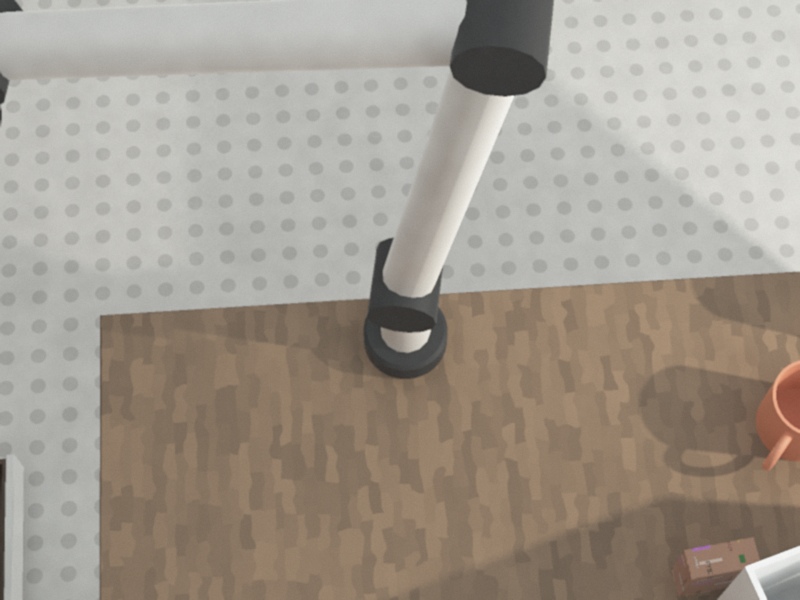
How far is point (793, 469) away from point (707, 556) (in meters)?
0.180

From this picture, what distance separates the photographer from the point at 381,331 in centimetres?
172.2

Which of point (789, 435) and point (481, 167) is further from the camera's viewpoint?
point (789, 435)

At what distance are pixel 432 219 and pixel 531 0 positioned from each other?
31.4cm

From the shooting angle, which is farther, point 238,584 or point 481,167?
point 238,584

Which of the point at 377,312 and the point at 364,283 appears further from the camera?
the point at 364,283

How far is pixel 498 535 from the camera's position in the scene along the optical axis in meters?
1.678

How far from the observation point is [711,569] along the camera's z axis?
158.2 cm

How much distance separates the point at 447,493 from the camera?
169.5cm

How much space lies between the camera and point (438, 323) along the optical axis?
5.679 ft

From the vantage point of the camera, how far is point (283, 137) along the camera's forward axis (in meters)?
2.745

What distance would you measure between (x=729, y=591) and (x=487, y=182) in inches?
50.92

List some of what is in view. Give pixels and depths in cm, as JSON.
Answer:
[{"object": "box", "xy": [712, 566], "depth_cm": 158.3}]

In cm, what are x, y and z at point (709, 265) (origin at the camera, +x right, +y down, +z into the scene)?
(50.7, -5.7, 265.4)

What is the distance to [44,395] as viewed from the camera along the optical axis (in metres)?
2.567

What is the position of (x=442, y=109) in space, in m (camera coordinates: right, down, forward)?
(0.033, -0.148, 1.260)

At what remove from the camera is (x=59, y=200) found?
8.854 feet

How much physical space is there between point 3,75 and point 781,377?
85.2 centimetres
